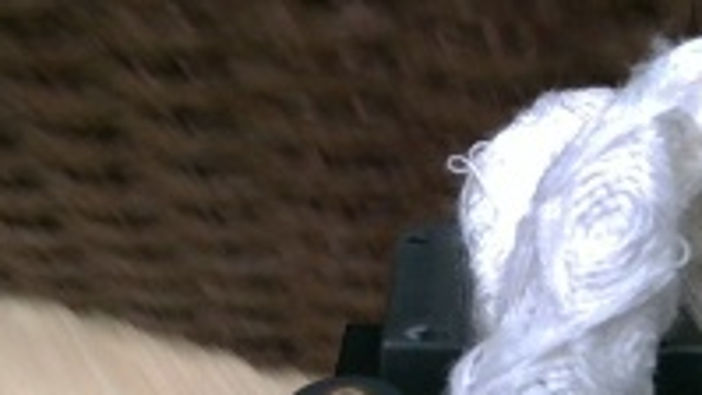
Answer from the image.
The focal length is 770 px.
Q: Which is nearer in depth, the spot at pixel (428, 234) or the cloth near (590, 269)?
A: the cloth near (590, 269)
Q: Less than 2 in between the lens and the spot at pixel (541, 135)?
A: no
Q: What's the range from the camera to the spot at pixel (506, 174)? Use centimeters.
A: 8.4 cm
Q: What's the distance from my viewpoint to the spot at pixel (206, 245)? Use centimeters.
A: 16.4 cm
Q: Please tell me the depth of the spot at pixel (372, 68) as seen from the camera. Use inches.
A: 4.5 in
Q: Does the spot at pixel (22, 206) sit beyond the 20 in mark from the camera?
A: no
